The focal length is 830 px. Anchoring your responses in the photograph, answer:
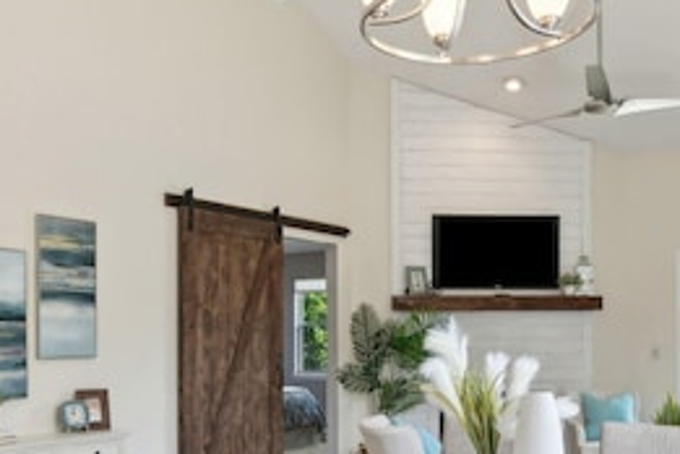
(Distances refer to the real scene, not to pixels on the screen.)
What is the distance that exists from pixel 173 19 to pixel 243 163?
111cm

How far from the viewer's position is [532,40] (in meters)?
6.47

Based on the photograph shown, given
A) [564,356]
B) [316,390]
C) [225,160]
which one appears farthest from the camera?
[316,390]

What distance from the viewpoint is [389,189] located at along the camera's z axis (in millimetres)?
7363

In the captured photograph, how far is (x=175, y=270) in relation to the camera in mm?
5452

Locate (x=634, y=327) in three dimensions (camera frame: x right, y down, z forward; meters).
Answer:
(2.56, 0.90, 7.28)

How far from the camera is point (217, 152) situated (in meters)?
5.91

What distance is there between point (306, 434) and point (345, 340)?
1930mm

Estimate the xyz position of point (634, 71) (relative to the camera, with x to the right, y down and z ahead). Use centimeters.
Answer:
(213, -110, 630)

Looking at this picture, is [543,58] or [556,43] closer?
[556,43]

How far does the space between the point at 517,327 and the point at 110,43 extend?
4139mm

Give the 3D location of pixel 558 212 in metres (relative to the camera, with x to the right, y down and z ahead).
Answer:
(1.92, -0.10, 7.44)

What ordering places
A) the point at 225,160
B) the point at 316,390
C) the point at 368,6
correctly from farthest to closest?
the point at 316,390 > the point at 225,160 > the point at 368,6

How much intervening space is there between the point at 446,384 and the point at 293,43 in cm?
493

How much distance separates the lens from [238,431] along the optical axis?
19.4 feet

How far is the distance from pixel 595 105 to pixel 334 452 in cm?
363

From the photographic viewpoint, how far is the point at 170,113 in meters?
5.54

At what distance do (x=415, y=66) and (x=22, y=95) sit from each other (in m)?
3.58

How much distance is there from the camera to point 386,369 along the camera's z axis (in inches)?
276

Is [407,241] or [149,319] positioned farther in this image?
[407,241]

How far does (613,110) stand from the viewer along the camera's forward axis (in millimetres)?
5023

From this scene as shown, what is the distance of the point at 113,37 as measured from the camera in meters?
5.20

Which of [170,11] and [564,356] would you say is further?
[564,356]
